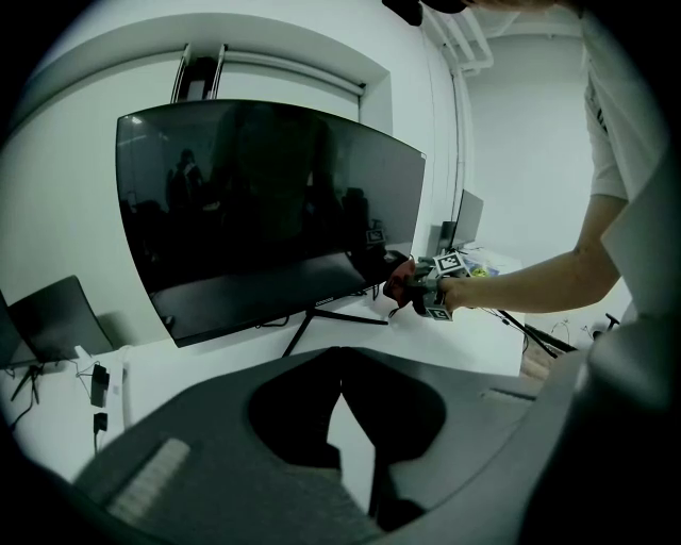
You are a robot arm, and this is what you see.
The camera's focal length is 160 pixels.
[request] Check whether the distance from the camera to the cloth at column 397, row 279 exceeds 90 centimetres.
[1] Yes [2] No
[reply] [2] No
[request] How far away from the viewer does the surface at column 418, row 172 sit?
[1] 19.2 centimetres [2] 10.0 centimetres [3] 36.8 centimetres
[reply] [3] 36.8 centimetres
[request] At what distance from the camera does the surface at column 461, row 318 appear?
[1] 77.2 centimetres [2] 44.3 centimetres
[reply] [2] 44.3 centimetres
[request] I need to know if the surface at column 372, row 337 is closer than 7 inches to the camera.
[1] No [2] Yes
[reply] [1] No
